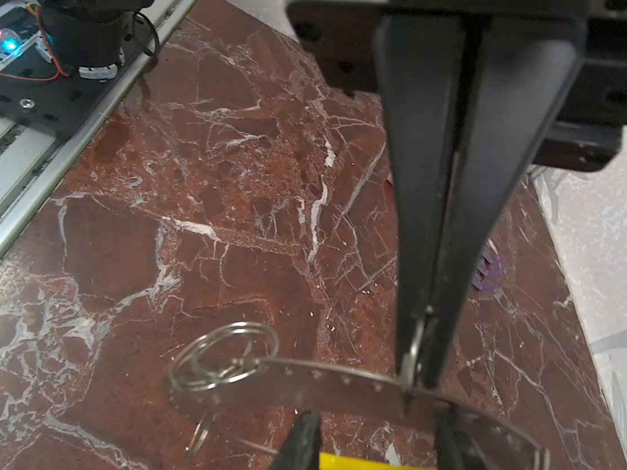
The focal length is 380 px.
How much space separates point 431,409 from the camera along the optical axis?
0.09 meters

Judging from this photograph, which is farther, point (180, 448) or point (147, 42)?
point (147, 42)

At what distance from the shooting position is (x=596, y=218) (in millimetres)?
639

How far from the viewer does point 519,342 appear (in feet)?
1.62

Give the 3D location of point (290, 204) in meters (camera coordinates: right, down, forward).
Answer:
(-0.022, -0.033, 0.451)

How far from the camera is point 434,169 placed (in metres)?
0.08

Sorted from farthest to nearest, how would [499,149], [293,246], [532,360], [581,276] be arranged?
[581,276], [532,360], [293,246], [499,149]

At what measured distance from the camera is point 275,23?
68.0 centimetres

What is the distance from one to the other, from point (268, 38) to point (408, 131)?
23.34 inches

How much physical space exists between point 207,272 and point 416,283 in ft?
1.02

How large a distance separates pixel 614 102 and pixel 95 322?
1.129 feet

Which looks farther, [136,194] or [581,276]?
[581,276]

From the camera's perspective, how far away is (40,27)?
0.38m

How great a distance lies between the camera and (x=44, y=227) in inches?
13.37

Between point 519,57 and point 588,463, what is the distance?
557 millimetres

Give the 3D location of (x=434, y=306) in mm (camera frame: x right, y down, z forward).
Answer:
(28, 15, 85)

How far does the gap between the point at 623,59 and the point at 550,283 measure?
0.62 metres

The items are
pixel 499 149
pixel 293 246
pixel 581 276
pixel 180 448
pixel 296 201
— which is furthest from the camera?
pixel 581 276

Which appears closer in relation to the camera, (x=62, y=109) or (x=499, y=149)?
(x=499, y=149)

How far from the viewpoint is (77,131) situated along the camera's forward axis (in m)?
0.39

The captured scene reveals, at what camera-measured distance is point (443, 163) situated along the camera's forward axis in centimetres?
8.2

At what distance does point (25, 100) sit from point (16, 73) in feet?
0.11

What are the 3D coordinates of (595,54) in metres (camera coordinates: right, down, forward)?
(0.072, -0.043, 0.084)
